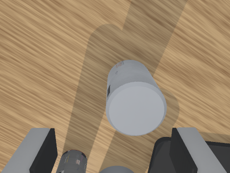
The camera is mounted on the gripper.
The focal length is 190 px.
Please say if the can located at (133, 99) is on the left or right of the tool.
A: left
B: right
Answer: B: right
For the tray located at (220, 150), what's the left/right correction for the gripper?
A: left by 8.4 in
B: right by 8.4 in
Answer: B: right by 8.4 in
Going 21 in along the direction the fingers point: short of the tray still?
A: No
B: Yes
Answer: A: No
